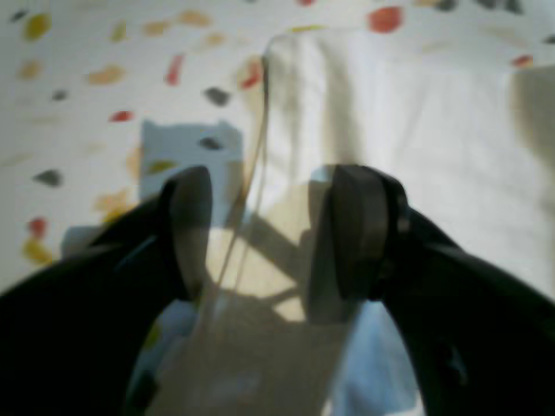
Q: Quick one: depth of the surface at (x=426, y=170)?
A: 114 millimeters
Q: Depth estimate for the surface at (x=8, y=227), please.
A: 108 millimeters
Q: i need the depth for the surface at (x=313, y=251)
A: 101 millimeters
